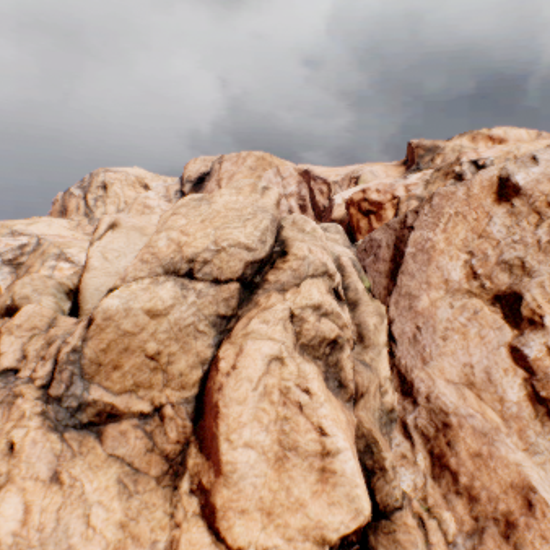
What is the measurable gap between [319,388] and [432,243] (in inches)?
169

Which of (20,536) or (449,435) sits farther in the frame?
(449,435)

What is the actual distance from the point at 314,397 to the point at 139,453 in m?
3.20

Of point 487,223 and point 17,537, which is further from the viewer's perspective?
point 487,223

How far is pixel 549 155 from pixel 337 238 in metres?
5.08

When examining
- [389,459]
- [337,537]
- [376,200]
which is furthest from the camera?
[376,200]

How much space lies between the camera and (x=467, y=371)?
330 inches

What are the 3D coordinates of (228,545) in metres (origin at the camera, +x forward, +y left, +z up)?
(6.53, 0.50, -3.17)

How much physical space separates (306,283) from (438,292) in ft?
9.20

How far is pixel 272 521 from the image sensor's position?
6.43 m

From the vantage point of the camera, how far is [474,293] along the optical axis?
8.97 metres

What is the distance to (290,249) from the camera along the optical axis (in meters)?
8.66

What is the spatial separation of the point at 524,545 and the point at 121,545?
5125 millimetres

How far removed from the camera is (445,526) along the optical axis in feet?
24.9

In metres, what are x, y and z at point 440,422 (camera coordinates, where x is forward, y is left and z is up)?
(8.24, -2.65, -2.31)

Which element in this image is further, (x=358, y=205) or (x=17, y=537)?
(x=358, y=205)

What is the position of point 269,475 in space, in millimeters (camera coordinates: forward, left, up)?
(6684, 28, -2445)

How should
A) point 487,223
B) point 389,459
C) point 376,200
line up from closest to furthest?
point 389,459 < point 487,223 < point 376,200

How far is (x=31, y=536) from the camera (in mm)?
7228

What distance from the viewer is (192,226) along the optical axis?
9145 millimetres

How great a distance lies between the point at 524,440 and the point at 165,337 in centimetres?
569

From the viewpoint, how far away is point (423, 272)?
9.62m

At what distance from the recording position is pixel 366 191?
70.4 m
